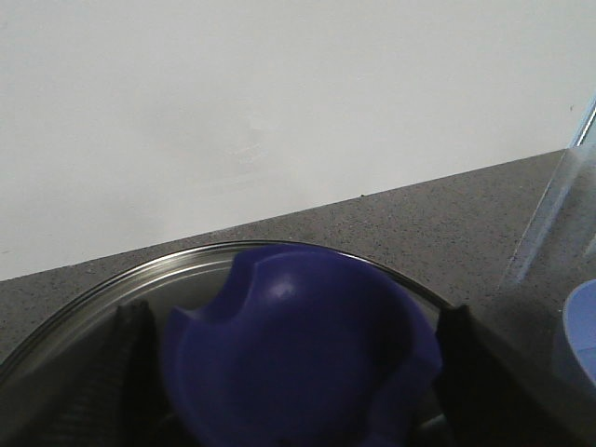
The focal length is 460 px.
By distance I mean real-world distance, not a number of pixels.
range the point at (x=253, y=132) to the point at (x=111, y=189): 12.0 centimetres.
camera range to the point at (x=111, y=189): 34.8 centimetres.
camera range to the point at (x=377, y=427): 8.9 centimetres.
the point at (x=253, y=132) distance to camera: 38.3 centimetres.
camera-to-point at (x=307, y=330) distance: 11.2 centimetres.
the point at (x=258, y=348) z distance from camera: 10.6 centimetres.
measured depth of the point at (x=507, y=25): 46.5 centimetres.
the point at (x=333, y=88) range from camera: 40.0 centimetres.
